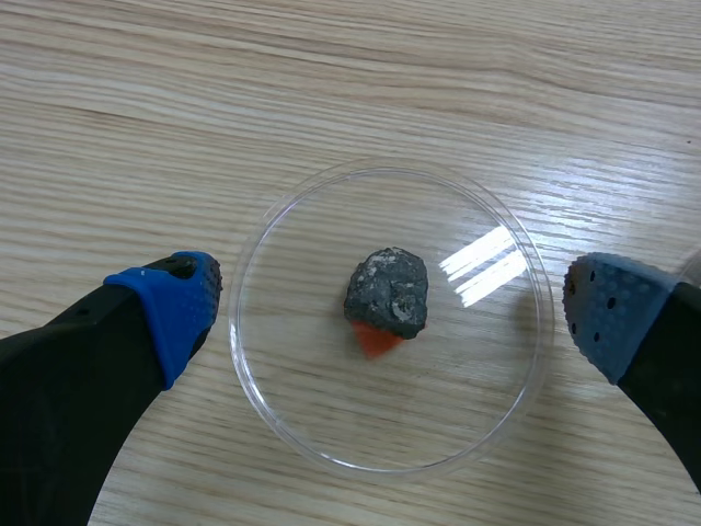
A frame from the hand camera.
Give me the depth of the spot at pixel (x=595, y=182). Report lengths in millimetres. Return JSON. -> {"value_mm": 141}
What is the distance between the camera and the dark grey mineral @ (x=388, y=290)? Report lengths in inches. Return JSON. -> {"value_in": 4.7}
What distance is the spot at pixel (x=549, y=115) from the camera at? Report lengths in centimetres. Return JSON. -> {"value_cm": 14.7}
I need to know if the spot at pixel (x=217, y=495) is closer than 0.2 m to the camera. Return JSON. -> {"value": true}
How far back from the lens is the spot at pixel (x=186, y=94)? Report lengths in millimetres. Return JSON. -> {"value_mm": 153}
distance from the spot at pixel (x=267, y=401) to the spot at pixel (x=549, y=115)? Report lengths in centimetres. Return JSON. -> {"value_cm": 13.2}
